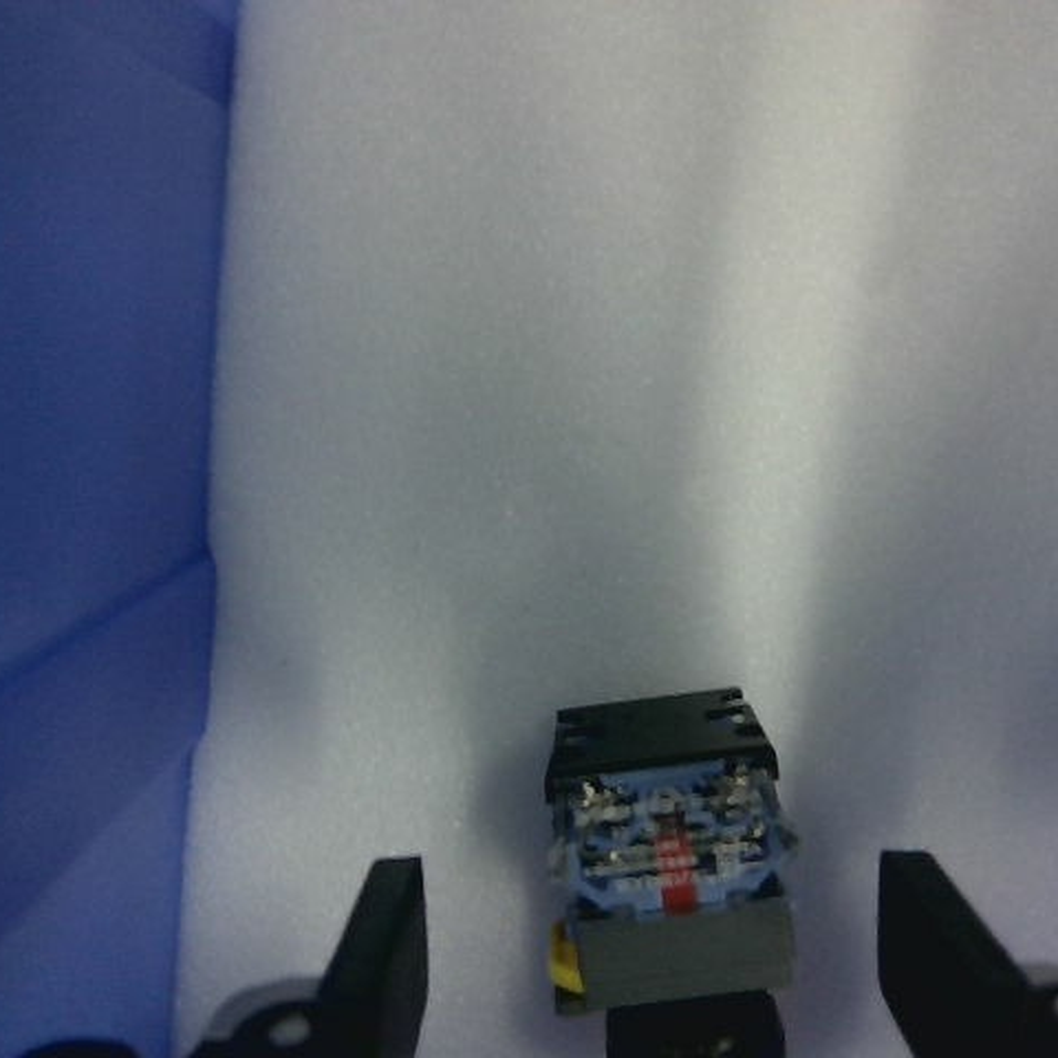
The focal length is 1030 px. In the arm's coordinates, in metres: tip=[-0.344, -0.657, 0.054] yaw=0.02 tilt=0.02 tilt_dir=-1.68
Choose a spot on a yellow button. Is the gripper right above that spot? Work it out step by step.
Yellow button: pixel (565, 962)
Spot straight below the gripper: (648, 898)
Offset right in the image ≈ -0.013 m
Offset up in the image ≈ -0.011 m
Image right, in the arm's axes = (cos(yaw), sin(yaw)) = (cos(0.02), sin(0.02)) = (1.000, 0.020)
Image up, in the arm's axes = (-sin(yaw), cos(yaw)) = (-0.020, 1.000)
Move = offset right · image right + offset up · image up = -0.013 · (1.000, 0.020) + (-0.011) · (-0.020, 1.000) = (-0.013, -0.011) m
Target = tip + move = (-0.344, -0.657) + (-0.013, -0.011) = (-0.357, -0.668) m
Length of the move = √((-0.013)² + (-0.011)²) = 0.017 m
Lined up (within 0.02 m)? 0.017 < 0.02, so yes
